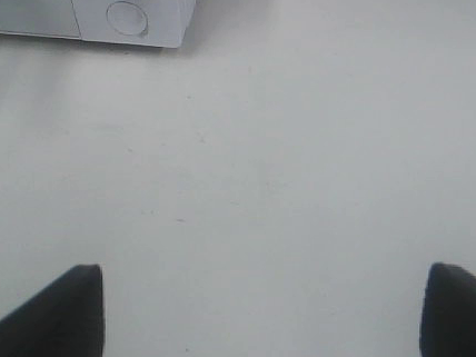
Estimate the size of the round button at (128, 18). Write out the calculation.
True size ≈ 3.6 cm
Opposite edges: (107, 18), (147, 18)
Size in pixels = 147 − 107 = 40 px
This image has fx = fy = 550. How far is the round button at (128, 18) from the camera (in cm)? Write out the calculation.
Depth = focal length × true size / size in pixels = 550 × 3.6 / 40 = 49.5 cm
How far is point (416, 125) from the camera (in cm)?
49.2
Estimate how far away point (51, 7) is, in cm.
49.2
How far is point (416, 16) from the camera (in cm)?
59.5
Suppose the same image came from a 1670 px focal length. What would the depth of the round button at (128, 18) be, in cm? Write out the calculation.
Depth = focal length × true size / size in pixels = 1670 × 3.6 / 40 = 150.3 cm
